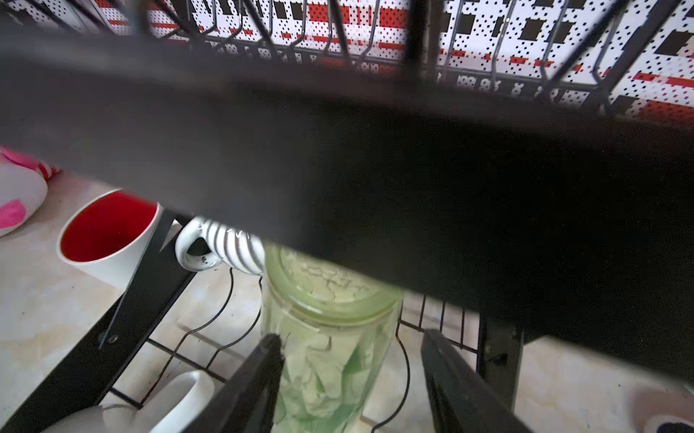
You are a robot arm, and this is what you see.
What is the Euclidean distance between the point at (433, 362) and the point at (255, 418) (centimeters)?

6.1 centimeters

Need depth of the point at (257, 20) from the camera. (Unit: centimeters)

42.2 centimeters

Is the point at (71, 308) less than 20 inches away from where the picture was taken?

yes

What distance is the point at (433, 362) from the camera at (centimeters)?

8.4 centimeters

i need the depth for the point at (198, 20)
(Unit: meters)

0.456 meters

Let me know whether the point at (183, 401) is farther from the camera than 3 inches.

yes

